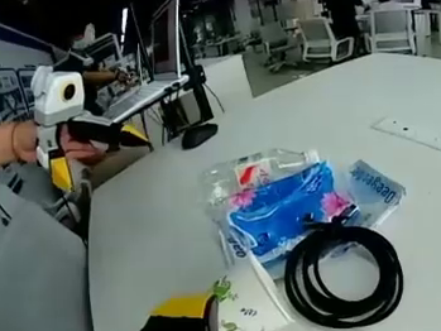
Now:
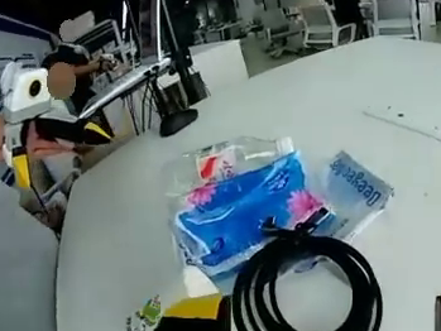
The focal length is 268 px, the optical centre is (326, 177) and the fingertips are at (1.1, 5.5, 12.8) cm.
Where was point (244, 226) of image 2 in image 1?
[285, 223]
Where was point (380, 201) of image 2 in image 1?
[395, 199]
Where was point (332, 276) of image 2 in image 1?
[362, 258]
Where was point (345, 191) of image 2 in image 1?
[366, 192]
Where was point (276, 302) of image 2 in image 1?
[319, 277]
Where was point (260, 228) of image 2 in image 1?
[300, 222]
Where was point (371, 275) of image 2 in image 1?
[394, 254]
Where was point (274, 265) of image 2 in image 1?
[316, 251]
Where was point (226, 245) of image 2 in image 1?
[270, 239]
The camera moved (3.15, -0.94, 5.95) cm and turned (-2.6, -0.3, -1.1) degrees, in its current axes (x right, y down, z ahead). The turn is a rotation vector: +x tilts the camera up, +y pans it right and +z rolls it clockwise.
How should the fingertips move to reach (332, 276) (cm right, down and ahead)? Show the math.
Same point in image 1: (362, 258)
Lens distortion: small
Corrected for the turn = (362, 258) rotated by (2.6, 0.3, 1.1) degrees = (362, 246)
Disparity in x = 362 - 332 = 30 px
Pixels from centre = 362 - 326 = 36 px
Depth = (focal length · move right - pixels from centre · move ahead) / disparity = (268 · 3.15 - 36 · 5.95) / 30 = (844.2 - 214.2) / 30 = 630 / 30 = 21.0 cm
Right of the camera ≈ 0.6 cm
Down from the camera ≈ 8.1 cm
Offset = (right, down, depth) - fingertips = (0.6, 8.1, 21.0) - (1.1, 5.5, 12.8) = (-0.5, 2.6, 8.2) cm
Between the fingers? no
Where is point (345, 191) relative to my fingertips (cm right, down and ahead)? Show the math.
Same point in image 1: (366, 192)
Lens distortion: small
Corrected for the turn = (366, 192) rotated by (2.6, 0.3, 1.1) degrees = (367, 181)
Disparity in x = 367 - 345 = 22 px
Pixels from centre = 367 - 326 = 41 px
Depth = (focal length · move right - pixels from centre · move ahead) / disparity = (268 · 3.15 - 41 · 5.95) / 22 = (844.2 - 243.95) / 22 = 600.25 / 22 = 27.3 cm
Right of the camera = (x - centre x) · depth / focal length = (345 - 326) · 27.3 / 268 = 1.9 cm
Down from the camera = (y - centre y) · depth / focal length = (191 - 177) · 27.3 / 268 = 1.4 cm
Offset = (right, down, depth) - fingertips = (1.9, 1.4, 27.3) - (1.1, 5.5, 12.8) = (0.8, -4.1, 14.5) cm
Between the fingers? no
